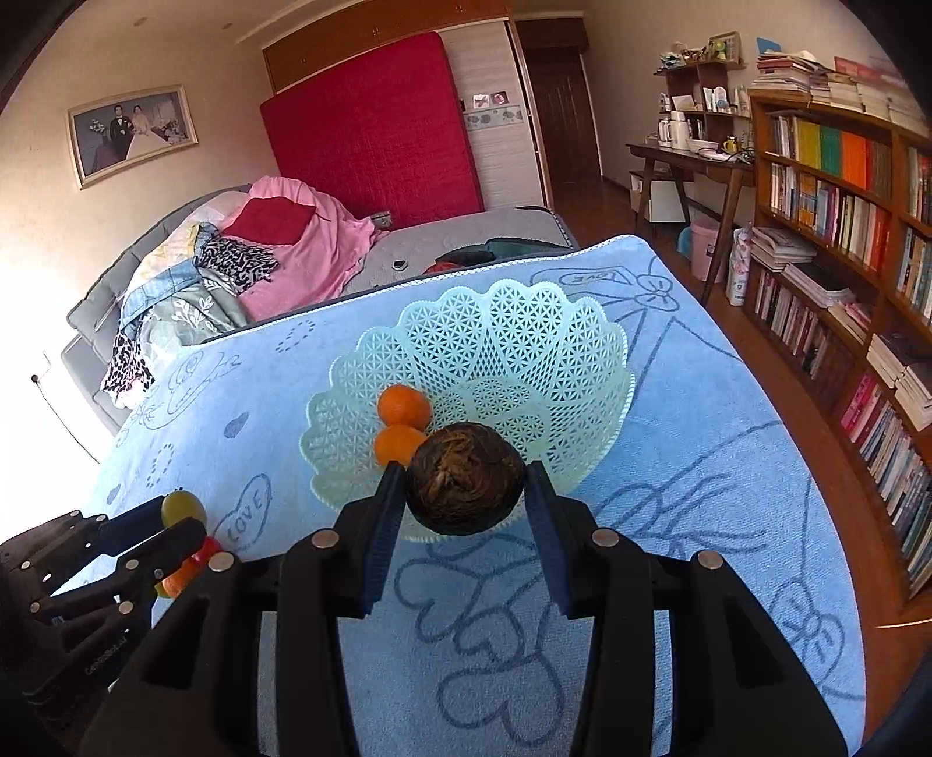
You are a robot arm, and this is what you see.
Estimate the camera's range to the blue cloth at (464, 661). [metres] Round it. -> About 0.14 metres from the camera.
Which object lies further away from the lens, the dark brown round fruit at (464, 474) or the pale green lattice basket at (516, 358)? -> The pale green lattice basket is more distant.
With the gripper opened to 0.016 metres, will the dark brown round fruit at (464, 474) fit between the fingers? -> no
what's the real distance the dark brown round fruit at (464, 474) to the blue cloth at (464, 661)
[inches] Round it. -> Close to 5 inches.
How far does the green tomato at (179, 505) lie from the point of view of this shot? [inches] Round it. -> 5 inches.
